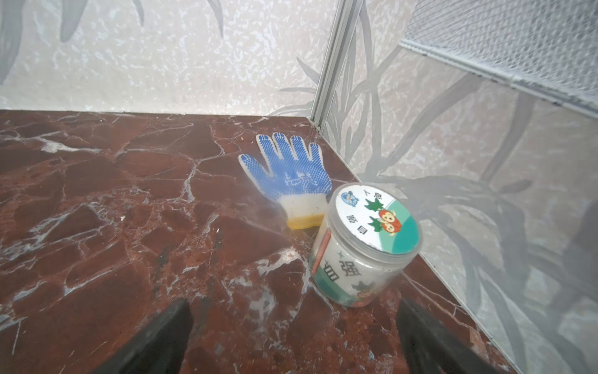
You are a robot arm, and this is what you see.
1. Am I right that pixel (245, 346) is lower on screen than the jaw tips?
yes
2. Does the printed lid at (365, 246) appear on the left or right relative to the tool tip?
right
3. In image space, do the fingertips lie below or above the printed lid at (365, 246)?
below
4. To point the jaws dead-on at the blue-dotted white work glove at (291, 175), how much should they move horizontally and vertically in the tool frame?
4 millimeters right and 47 millimeters down
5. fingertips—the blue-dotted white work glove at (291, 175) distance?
approximately 255 millimeters
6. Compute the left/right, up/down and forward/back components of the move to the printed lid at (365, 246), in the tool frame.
58 millimeters right, 22 millimeters down and 63 millimeters forward
